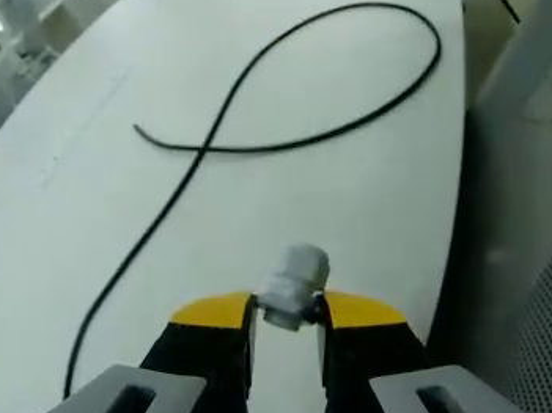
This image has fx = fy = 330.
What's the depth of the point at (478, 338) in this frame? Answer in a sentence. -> Relative to the camera, the point at (478, 338) sits at a depth of 18.5 centimeters.
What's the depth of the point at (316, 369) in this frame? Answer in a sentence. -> Relative to the camera, the point at (316, 369) sits at a depth of 21.3 centimeters.
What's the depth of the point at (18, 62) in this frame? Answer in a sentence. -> Relative to the camera, the point at (18, 62) sits at a depth of 217.0 centimeters.
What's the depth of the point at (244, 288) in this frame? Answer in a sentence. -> Relative to the camera, the point at (244, 288) sits at a depth of 26.4 centimeters.
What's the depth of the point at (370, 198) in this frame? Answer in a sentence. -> Relative to the camera, the point at (370, 198) sits at a depth of 26.4 centimeters.
